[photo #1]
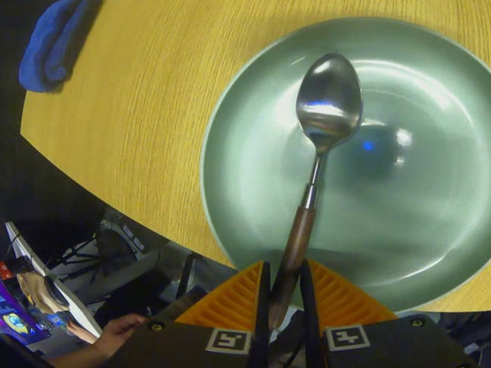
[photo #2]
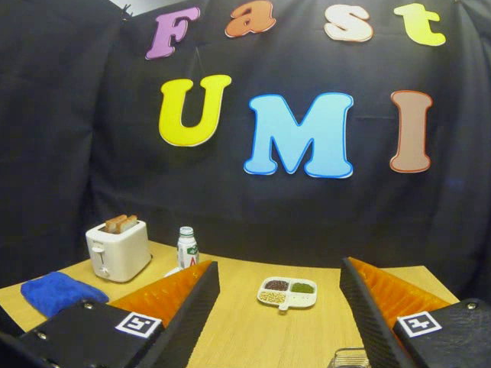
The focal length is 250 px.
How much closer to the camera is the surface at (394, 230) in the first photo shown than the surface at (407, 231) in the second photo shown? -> 19.4 in
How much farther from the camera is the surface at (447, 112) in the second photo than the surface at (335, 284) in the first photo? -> 16.3 in
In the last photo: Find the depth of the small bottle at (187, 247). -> 22.3 in
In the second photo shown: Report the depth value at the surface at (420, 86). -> 21.2 in
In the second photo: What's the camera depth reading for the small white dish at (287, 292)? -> 22.6 in
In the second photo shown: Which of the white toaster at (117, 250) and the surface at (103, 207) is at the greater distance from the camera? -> The surface at (103, 207)
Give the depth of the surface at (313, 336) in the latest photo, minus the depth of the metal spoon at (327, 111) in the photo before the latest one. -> 11.4 in
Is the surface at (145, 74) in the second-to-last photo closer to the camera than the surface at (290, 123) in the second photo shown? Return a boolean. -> True
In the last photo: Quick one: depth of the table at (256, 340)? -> 15.6 in
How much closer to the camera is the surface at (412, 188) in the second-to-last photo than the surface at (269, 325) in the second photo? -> 13.3 in
